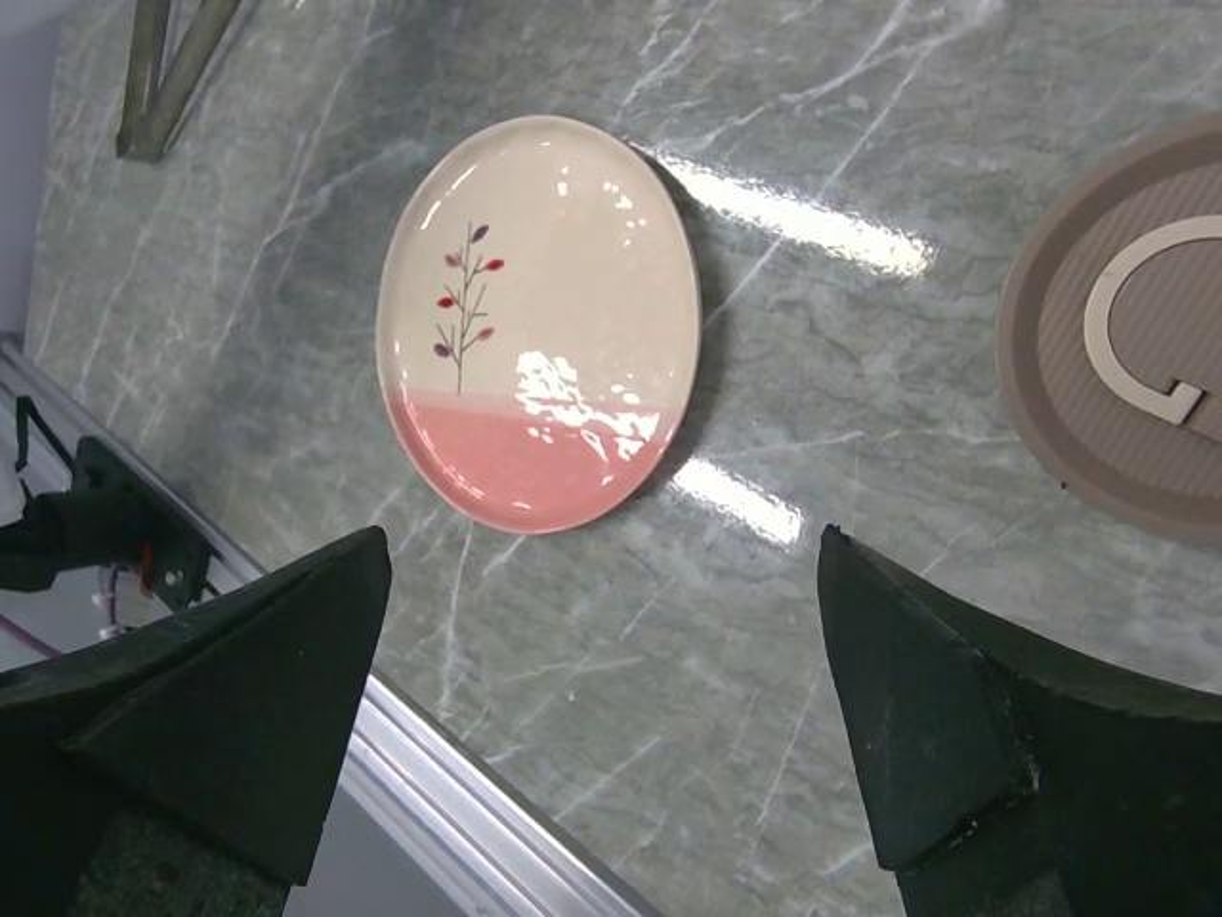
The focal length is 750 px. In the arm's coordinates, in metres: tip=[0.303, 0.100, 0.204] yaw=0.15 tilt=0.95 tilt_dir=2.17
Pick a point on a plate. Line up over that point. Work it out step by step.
Plate: pixel (541, 316)
Spot straight below the gripper: (860, 475)
Gap right in the image ≈ -0.158 m
Gap up in the image ≈ 0.076 m
Image right, in the arm's axes = (cos(yaw), sin(yaw)) = (cos(0.15), sin(0.15)) = (0.989, 0.149)
Image up, in the arm's axes = (-sin(yaw), cos(yaw)) = (-0.149, 0.989)
Move = gap right · image right + gap up · image up = -0.158 · (0.989, 0.149) + 0.076 · (-0.149, 0.989) = (-0.168, 0.052) m
Goal = tip + move = (0.303, 0.100) + (-0.168, 0.052) = (0.135, 0.152) m
Distance to move = √((-0.168)² + 0.052²) = 0.176 m
Lined up already (within 0.02 m)? 0.176 ≥ 0.02, so no
